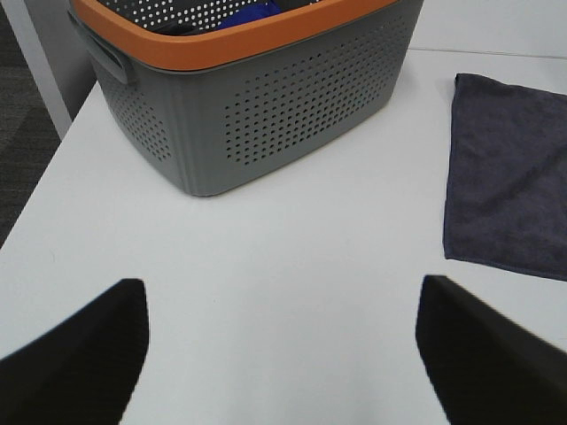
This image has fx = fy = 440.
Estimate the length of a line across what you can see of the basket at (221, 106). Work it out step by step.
Real size ≈ 35.0 cm
Edges: (105, 97), (389, 97)
Size in the image = 389 - 105 = 284 px
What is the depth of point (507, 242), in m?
0.45
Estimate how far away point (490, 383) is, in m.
0.09
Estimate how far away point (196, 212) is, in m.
0.46
